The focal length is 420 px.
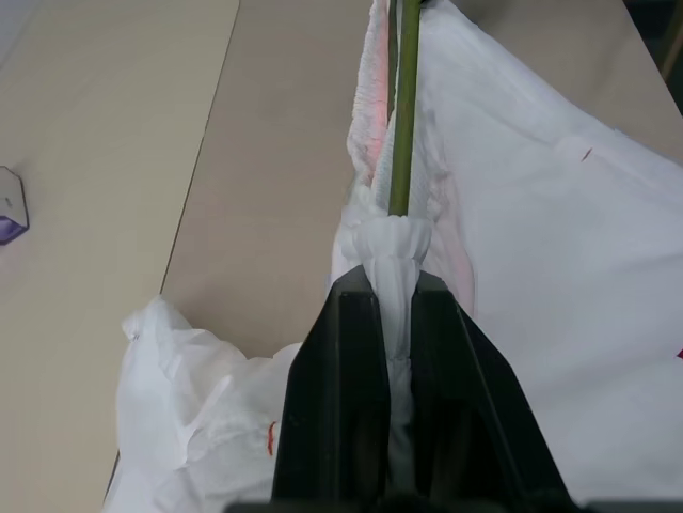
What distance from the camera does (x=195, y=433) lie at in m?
0.182

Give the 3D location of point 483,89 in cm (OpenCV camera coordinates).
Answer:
(9.4, -11.1, 27.8)

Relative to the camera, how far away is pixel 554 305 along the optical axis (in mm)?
230

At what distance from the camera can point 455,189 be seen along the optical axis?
273mm

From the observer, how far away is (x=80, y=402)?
0.282 metres

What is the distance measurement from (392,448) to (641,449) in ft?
0.600

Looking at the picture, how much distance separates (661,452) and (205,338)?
0.224 metres

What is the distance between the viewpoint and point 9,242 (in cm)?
39.5

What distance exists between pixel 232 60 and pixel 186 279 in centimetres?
25.9

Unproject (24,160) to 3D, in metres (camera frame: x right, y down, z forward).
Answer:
(-0.354, -0.105, 0.459)

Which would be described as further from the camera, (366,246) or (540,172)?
(540,172)

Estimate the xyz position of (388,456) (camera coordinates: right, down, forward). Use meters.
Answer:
(0.008, 0.033, 0.069)

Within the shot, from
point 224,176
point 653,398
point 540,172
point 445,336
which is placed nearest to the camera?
point 445,336

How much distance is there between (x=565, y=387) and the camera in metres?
0.209

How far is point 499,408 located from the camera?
61 millimetres

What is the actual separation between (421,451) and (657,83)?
33.5 centimetres

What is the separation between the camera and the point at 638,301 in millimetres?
218

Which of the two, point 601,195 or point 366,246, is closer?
point 366,246

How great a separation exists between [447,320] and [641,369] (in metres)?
0.190

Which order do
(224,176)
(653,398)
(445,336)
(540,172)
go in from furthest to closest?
(224,176) > (540,172) > (653,398) > (445,336)

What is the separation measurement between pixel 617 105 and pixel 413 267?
291 mm

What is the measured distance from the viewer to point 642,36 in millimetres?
311

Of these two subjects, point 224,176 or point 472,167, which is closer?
point 472,167
